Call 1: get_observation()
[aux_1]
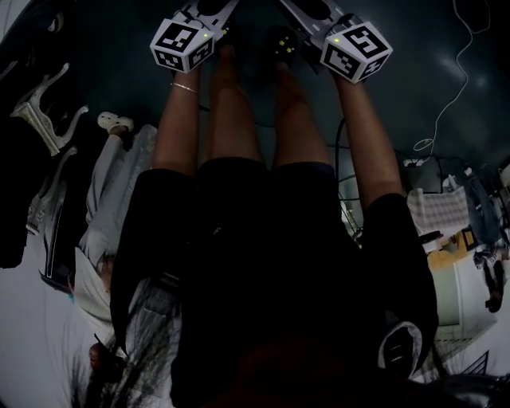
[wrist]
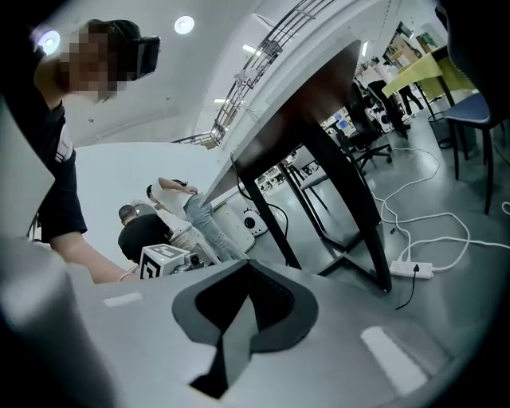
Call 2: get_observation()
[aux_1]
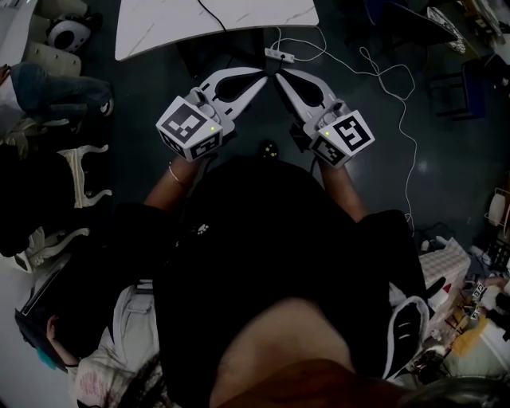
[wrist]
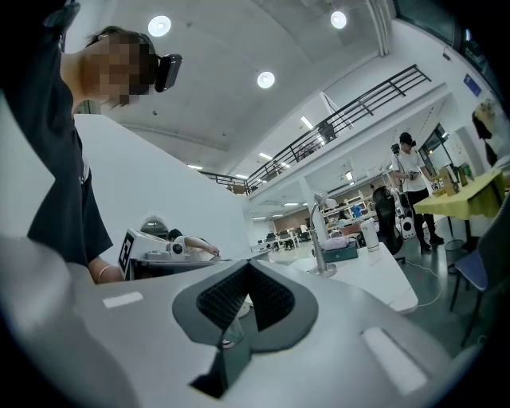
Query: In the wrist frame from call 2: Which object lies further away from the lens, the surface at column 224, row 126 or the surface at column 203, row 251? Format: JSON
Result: {"value": "surface at column 224, row 126"}
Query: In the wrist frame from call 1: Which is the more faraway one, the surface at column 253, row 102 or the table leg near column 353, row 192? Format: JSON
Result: {"value": "surface at column 253, row 102"}
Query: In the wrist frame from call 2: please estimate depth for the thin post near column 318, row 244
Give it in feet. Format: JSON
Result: {"value_ft": 1.9}
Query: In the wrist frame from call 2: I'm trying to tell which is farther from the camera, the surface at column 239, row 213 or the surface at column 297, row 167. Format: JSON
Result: {"value": "surface at column 297, row 167"}
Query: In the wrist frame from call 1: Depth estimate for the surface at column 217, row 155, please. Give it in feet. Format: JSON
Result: {"value_ft": 15.4}
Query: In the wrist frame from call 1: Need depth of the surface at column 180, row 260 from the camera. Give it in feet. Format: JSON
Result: {"value_ft": 0.6}
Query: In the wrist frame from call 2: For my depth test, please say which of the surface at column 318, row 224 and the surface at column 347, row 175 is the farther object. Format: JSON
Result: {"value": "surface at column 347, row 175"}
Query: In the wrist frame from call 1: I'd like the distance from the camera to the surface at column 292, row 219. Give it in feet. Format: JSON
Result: {"value_ft": 5.1}
